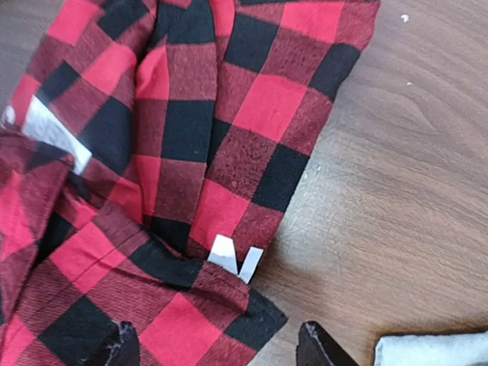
(1) If you cut out the flannel @ x=174, y=96 and the white label @ x=43, y=126 and pasted them in a row reversing their left-to-right order, which would be leftmost, the flannel @ x=174, y=96 or the white label @ x=43, y=126?
Solution: The flannel
(2) If a robot asked for the item further left, in the camera's view, chose wrongly, which did it take, the white label @ x=43, y=126 or the flannel @ x=174, y=96?
Solution: The flannel
